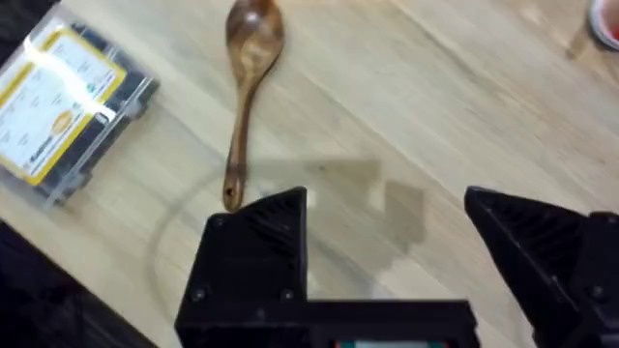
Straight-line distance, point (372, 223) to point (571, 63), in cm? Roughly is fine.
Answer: about 32cm
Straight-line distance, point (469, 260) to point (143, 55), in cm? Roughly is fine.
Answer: about 46cm
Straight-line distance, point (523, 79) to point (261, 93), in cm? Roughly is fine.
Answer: about 33cm
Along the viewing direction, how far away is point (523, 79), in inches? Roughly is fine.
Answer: about 17in
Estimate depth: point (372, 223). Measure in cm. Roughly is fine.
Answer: about 42cm
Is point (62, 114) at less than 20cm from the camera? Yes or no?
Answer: no
